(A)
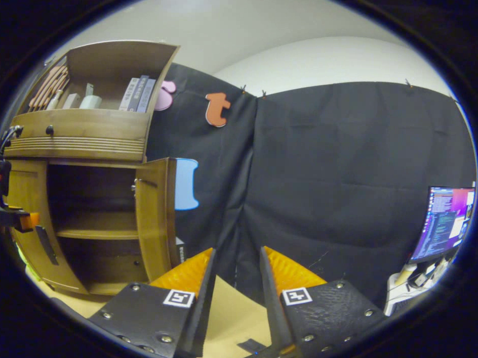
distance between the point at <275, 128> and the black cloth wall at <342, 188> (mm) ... 598
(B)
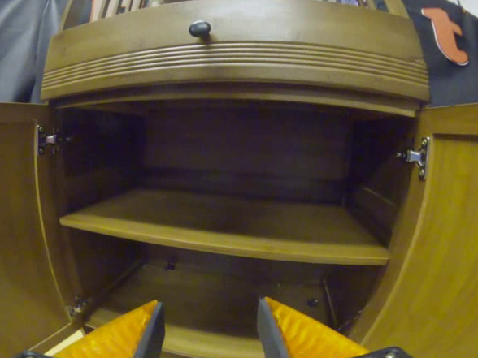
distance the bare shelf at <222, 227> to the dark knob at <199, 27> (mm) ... 325
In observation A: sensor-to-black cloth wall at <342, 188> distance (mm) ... 674
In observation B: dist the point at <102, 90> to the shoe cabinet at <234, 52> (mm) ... 181
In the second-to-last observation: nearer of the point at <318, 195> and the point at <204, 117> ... point at <318, 195>
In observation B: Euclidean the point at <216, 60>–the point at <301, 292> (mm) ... 653
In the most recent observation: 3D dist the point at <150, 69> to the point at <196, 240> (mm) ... 266
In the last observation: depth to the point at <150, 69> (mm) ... 278
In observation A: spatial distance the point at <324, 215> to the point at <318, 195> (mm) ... 121
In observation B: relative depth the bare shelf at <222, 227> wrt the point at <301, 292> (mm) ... -231
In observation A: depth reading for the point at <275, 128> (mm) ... 1002
